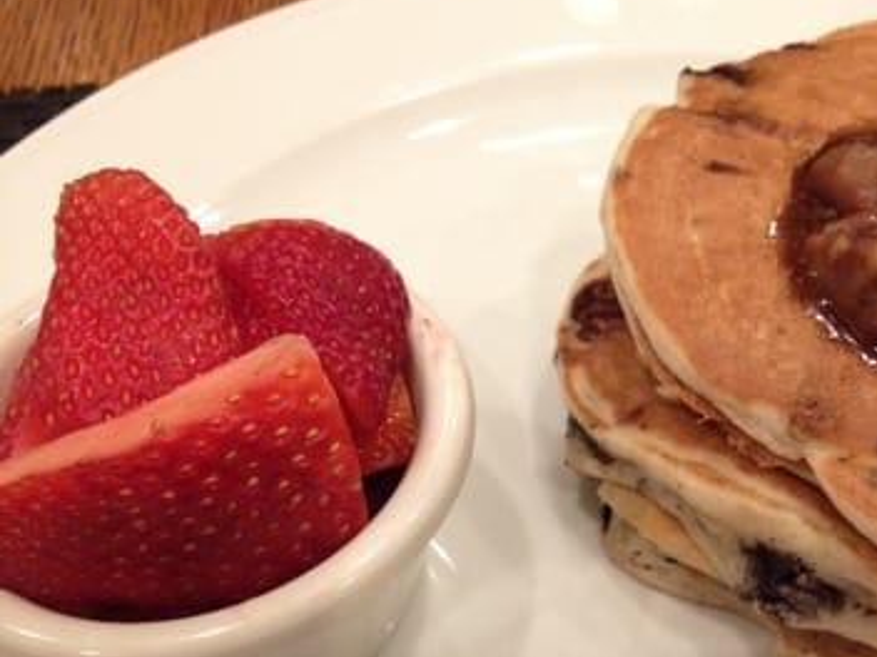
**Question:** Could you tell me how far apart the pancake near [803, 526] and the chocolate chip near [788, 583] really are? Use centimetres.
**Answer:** Around 1.0 centimetres

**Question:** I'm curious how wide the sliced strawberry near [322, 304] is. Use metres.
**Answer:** Around 0.029 metres

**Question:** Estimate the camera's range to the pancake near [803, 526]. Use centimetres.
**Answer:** Around 30.0 centimetres

